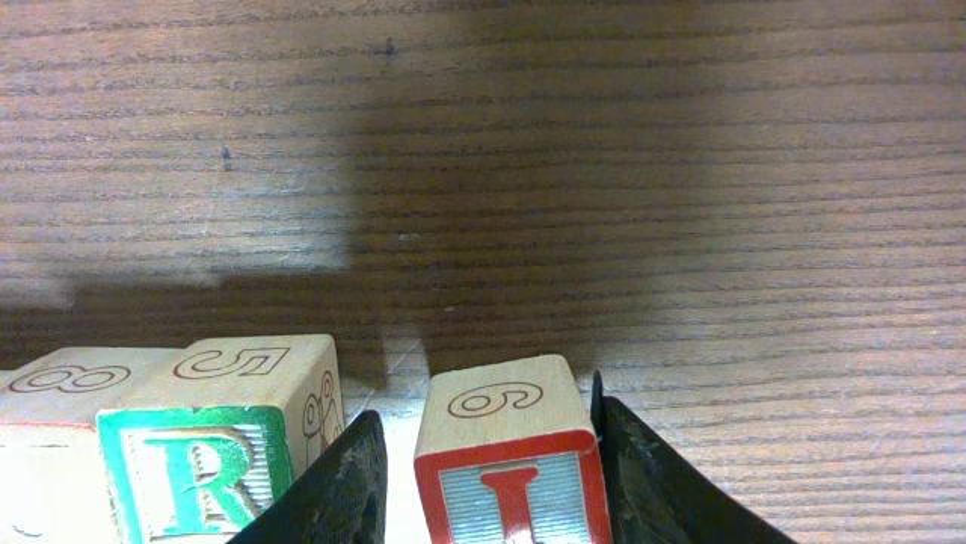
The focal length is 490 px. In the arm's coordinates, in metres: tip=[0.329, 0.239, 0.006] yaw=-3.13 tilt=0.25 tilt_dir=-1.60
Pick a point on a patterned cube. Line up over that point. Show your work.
Patterned cube: pixel (55, 503)
Going straight down, the gripper lands at: (477, 449)
Error right in the picture ≈ -0.068 m
Error up in the picture ≈ -0.001 m
Picture right, in the arm's axes = (cos(yaw), sin(yaw)) = (cos(-3.13), sin(-3.13)) = (-1.000, -0.012)
Picture up, in the arm's axes = (-sin(yaw), cos(yaw)) = (0.012, -1.000)
Move = error right · picture right + error up · picture up = -0.068 · (-1.000, -0.012) + (-0.001) · (0.012, -1.000) = (0.068, 0.002) m
New position = tip + move = (0.329, 0.239) + (0.068, 0.002) = (0.397, 0.241) m
Length of the move = √(0.068² + 0.002²) = 0.068 m
Already lined up (within 0.02 m)? 0.068 ≥ 0.02, so no
